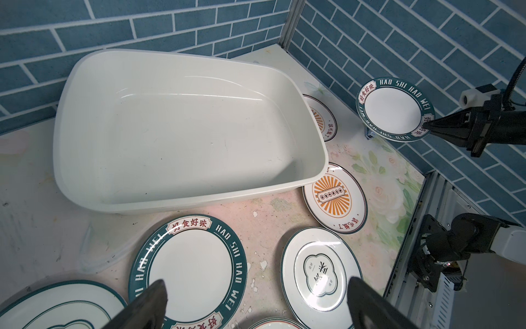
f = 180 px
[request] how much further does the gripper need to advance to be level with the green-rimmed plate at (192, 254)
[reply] ~17.4 centimeters
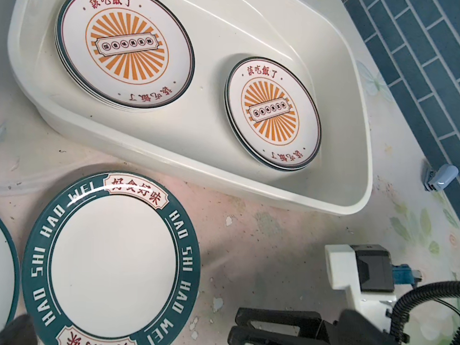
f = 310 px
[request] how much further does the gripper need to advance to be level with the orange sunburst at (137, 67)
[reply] ~34.6 centimeters
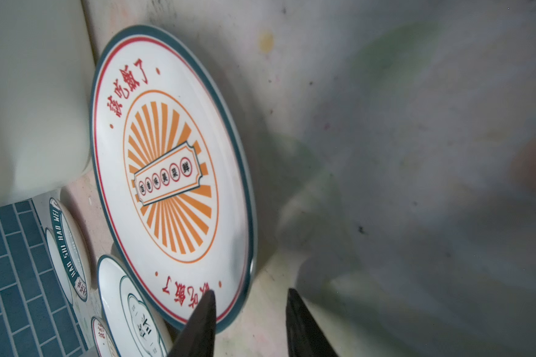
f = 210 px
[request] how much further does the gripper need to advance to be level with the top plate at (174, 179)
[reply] ~6.0 centimeters
